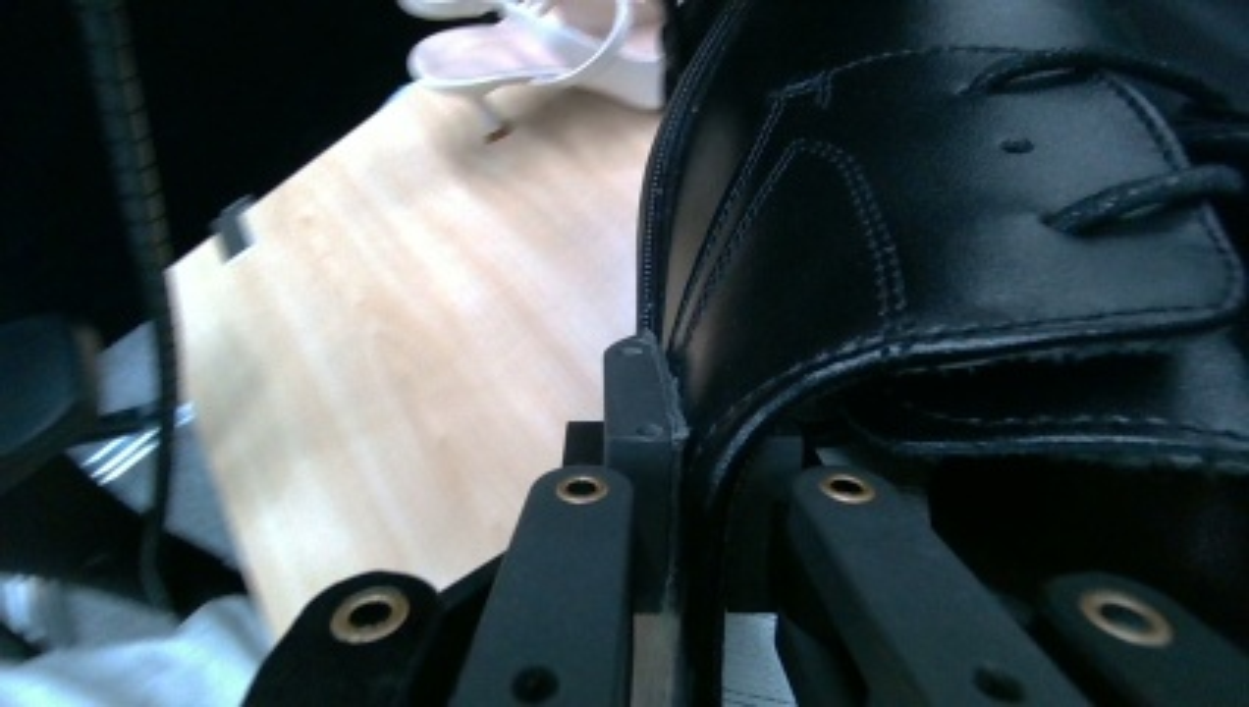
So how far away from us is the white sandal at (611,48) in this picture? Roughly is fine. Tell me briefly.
The depth of the white sandal at (611,48) is 36 cm.

